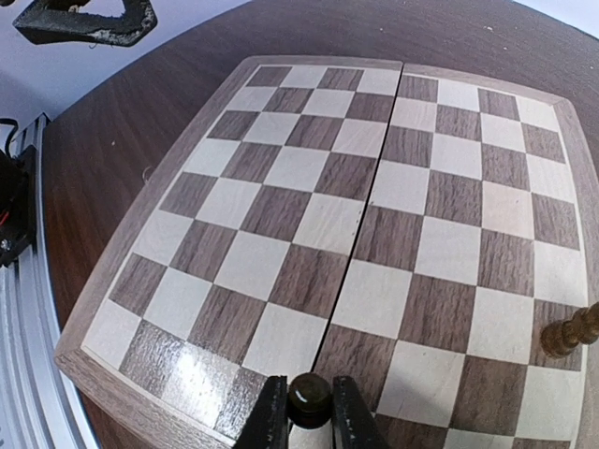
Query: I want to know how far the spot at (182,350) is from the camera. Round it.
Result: 13 cm
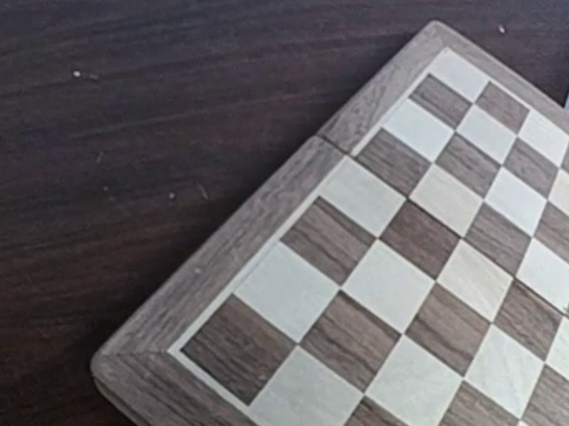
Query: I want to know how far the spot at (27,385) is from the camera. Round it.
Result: 19 cm
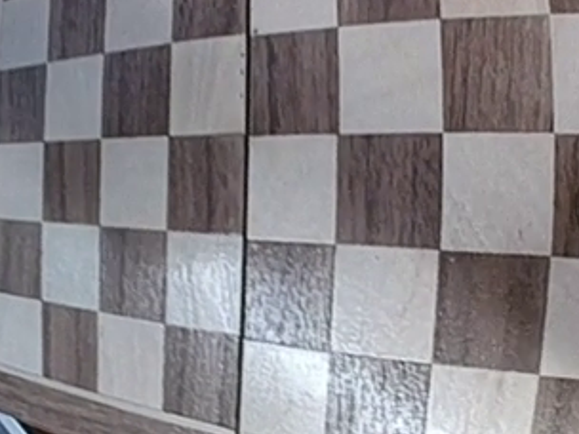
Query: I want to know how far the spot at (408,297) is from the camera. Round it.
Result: 17 cm
